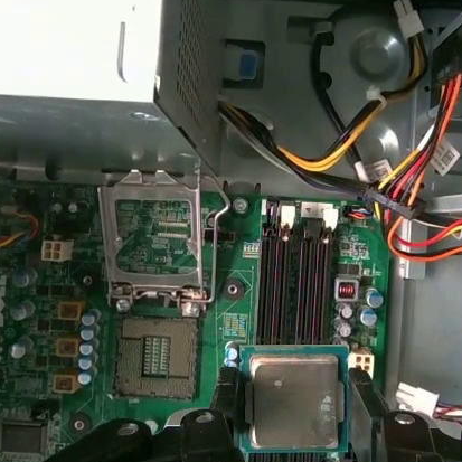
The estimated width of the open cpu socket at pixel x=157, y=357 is 41 millimeters.
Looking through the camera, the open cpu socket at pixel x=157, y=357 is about 226 millimeters away.
